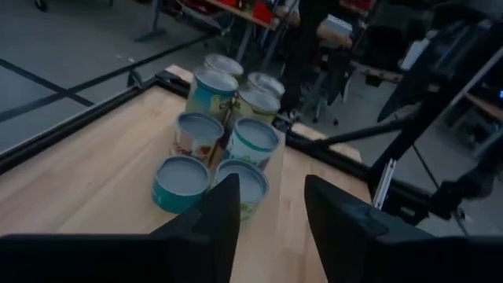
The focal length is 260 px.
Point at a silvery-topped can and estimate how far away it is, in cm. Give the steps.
Location: (217, 61)
Opposite edges: (206, 56), (243, 73)
Size in pixels = √((243 - 206)² + (73 - 56)²) = 41 px
True size ≈ 6.6 cm
Distance = focal length × true size / size in pixels = 260 × 6.6 / 41 = 41.9 cm
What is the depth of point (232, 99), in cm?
37.1
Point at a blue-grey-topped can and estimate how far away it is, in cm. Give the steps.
Location: (182, 181)
Opposite edges: (161, 207), (196, 159)
Size in pixels = √((196 - 161)² + (207 - 159)²) = 59 px
True size ≈ 6.8 cm
Distance = focal length × true size / size in pixels = 260 × 6.8 / 59 = 30.0 cm
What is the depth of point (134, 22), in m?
3.37
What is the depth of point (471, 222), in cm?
251.1
